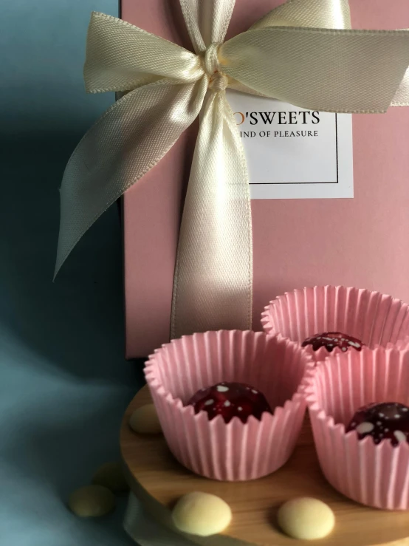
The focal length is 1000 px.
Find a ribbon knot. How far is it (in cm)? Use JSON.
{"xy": [215, 69], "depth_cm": 35.6}
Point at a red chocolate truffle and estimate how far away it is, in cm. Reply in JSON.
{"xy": [230, 401], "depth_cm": 30.2}
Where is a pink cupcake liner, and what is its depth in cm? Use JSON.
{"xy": [235, 435], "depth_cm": 28.7}
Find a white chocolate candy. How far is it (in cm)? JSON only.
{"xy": [201, 514], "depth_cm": 28.1}
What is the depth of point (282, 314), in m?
0.359
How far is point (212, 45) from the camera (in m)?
0.355
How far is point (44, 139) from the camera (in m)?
0.469
